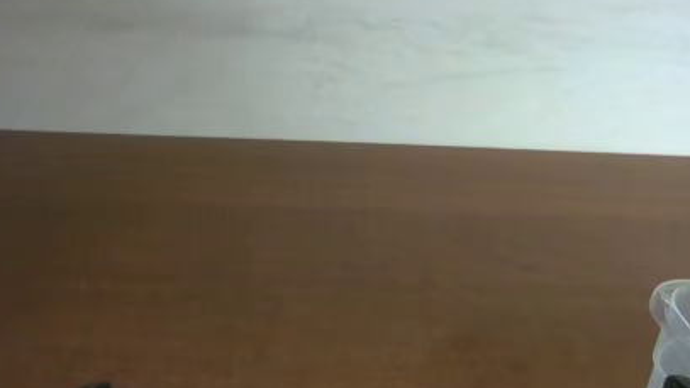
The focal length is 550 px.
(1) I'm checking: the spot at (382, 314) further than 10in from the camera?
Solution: yes
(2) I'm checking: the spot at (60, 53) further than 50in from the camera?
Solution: no
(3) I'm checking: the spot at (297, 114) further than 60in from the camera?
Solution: no
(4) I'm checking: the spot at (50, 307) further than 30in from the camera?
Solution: no
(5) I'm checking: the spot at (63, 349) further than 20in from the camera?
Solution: no
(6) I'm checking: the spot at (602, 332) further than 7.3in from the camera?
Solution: yes
